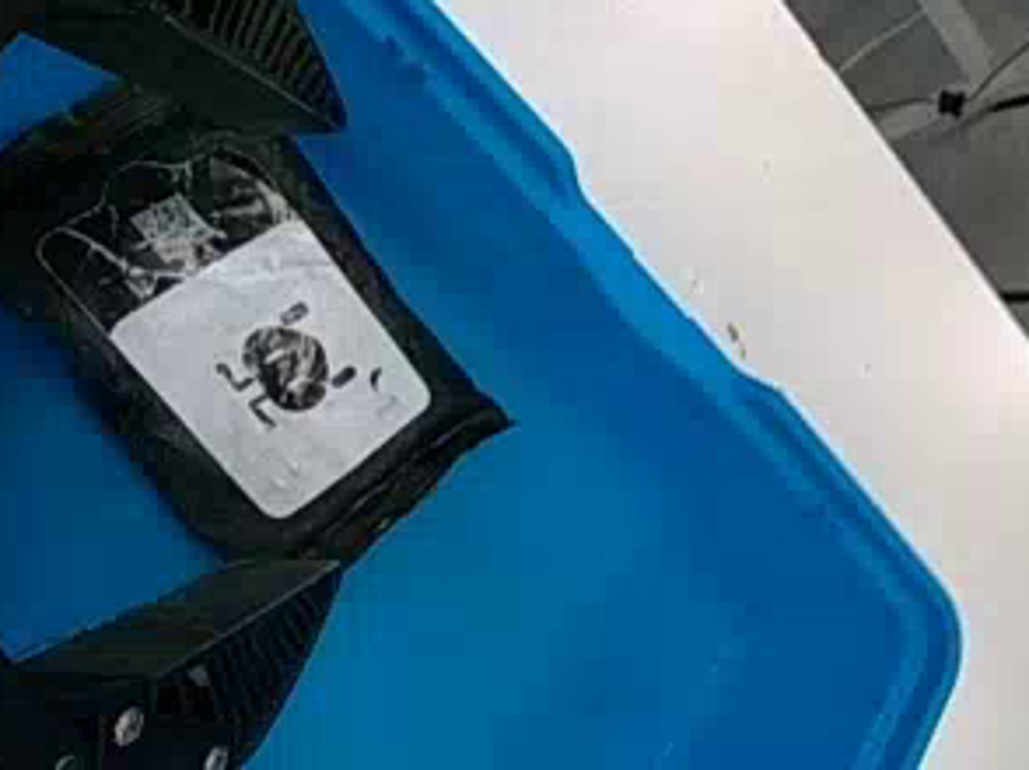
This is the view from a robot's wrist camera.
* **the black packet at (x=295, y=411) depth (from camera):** 20 centimeters
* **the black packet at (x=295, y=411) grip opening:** 8 centimeters
